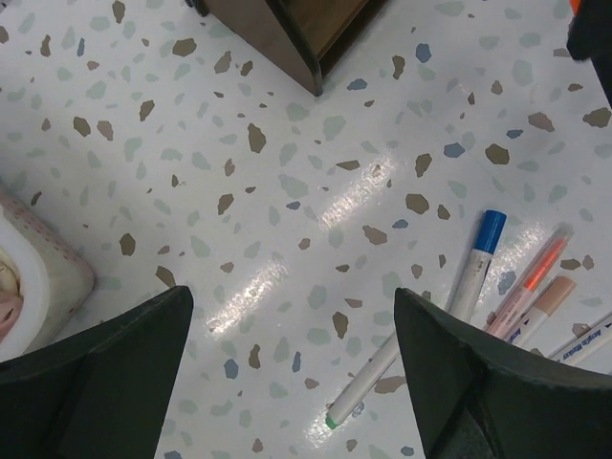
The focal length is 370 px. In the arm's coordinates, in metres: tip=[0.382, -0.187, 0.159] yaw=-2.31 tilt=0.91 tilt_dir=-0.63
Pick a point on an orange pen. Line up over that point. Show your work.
Orange pen: pixel (514, 305)
Where the gripper would land: (325, 274)
Offset right in the picture ≈ 0.139 m
Offset up in the picture ≈ -0.022 m
Picture right, in the arm's axes = (cos(yaw), sin(yaw)) = (cos(-2.31), sin(-2.31)) = (-0.674, -0.739)
Picture up, in the arm's axes = (-sin(yaw), cos(yaw)) = (0.739, -0.674)
Move = offset right · picture right + offset up · picture up = 0.139 · (-0.674, -0.739) + (-0.022) · (0.739, -0.674) = (-0.110, -0.088) m
Goal = tip + move = (0.382, -0.187) + (-0.110, -0.088) = (0.272, -0.275) m
Distance to move = √((-0.110)² + (-0.088)²) = 0.141 m
Lined up before moving (within 0.02 m)? 0.141 ≥ 0.02, so no
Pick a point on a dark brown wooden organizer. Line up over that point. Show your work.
Dark brown wooden organizer: pixel (304, 35)
Where the gripper would land: (325, 274)
Offset right in the picture ≈ -0.007 m
Offset up in the picture ≈ 0.155 m
Picture right, in the arm's axes = (cos(yaw), sin(yaw)) = (cos(-2.31), sin(-2.31)) = (-0.674, -0.739)
Picture up, in the arm's axes = (-sin(yaw), cos(yaw)) = (0.739, -0.674)
Move = offset right · picture right + offset up · picture up = -0.007 · (-0.674, -0.739) + 0.155 · (0.739, -0.674) = (0.119, -0.099) m
Goal = tip + move = (0.382, -0.187) + (0.119, -0.099) = (0.501, -0.286) m
Distance to move = √(0.119² + (-0.099)²) = 0.155 m
Lined up before moving (within 0.02 m)? 0.155 ≥ 0.02, so no
